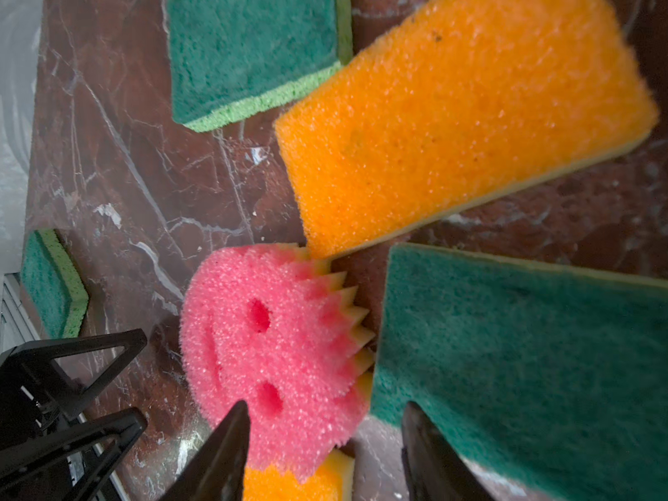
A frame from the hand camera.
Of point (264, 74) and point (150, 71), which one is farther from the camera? Point (150, 71)
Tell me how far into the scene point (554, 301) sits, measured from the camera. Roughly 9.1 cm
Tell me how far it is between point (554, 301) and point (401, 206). Roughly 5.6 cm
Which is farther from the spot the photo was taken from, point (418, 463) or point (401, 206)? Point (401, 206)
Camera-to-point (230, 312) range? Roughly 13.4 cm
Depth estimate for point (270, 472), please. Roughly 15.0 cm
